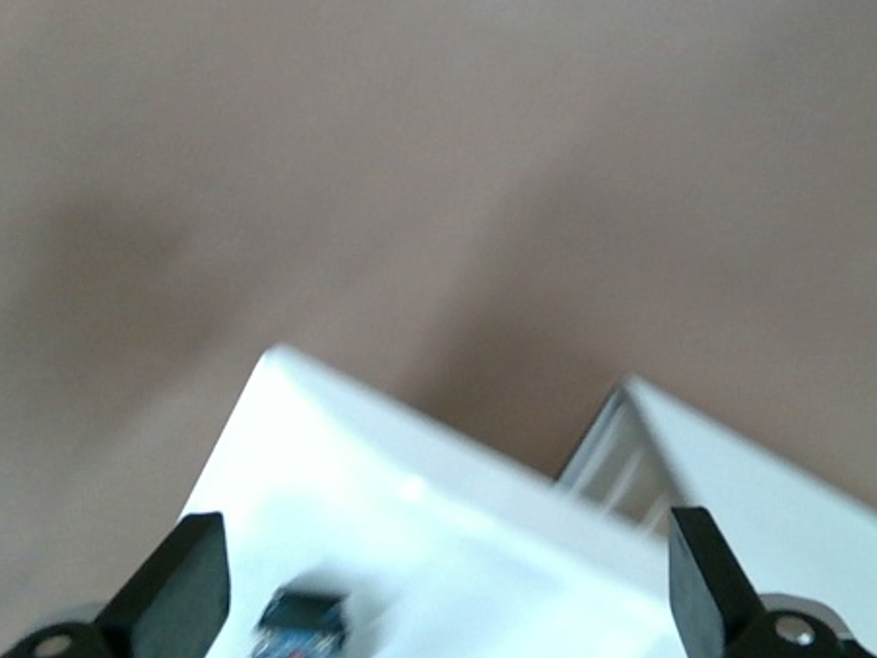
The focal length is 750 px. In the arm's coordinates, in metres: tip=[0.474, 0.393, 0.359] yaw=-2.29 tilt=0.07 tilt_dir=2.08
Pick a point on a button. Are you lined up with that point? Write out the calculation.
Button: at (301, 641)
Going straight down, the gripper lands at: (489, 238)
Offset right in the picture ≈ -0.075 m
Offset up in the picture ≈ -0.134 m
Picture right, in the arm's axes = (cos(yaw), sin(yaw)) = (cos(-2.29), sin(-2.29)) = (-0.659, -0.752)
Picture up, in the arm's axes = (-sin(yaw), cos(yaw)) = (0.752, -0.659)
Move = offset right × picture right + offset up × picture up = -0.075 × (-0.659, -0.752) + (-0.134) × (0.752, -0.659) = (-0.051, 0.145) m
Target = tip + move = (0.474, 0.393) + (-0.051, 0.145) = (0.423, 0.538) m
Distance to move = √((-0.051)² + 0.145²) = 0.154 m
Lined up (within 0.02 m)? 0.154 ≥ 0.02, so no
